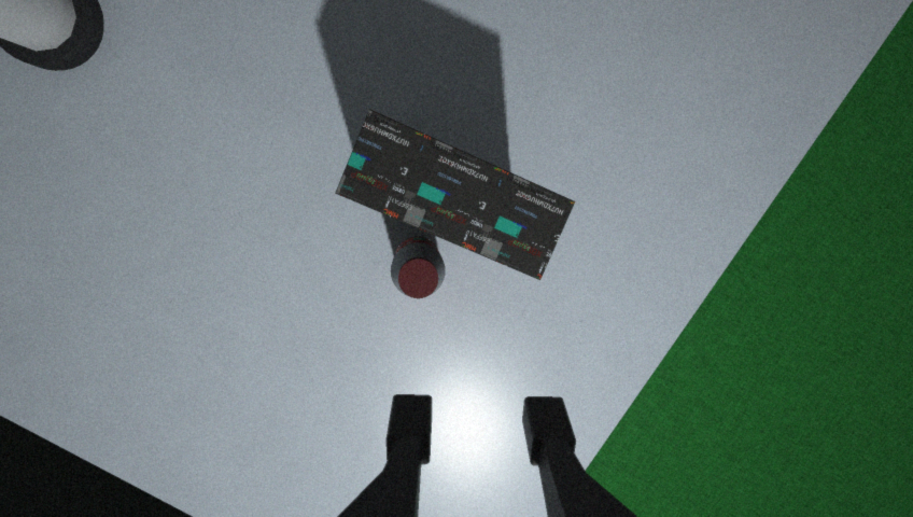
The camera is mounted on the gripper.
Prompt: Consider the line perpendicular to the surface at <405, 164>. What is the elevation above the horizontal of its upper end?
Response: 90°

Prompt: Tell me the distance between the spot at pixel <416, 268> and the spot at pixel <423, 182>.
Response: 3 inches

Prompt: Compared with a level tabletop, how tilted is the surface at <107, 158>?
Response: 0°

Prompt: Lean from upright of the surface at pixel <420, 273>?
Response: 90°

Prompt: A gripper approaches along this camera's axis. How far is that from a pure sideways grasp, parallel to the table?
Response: 82°

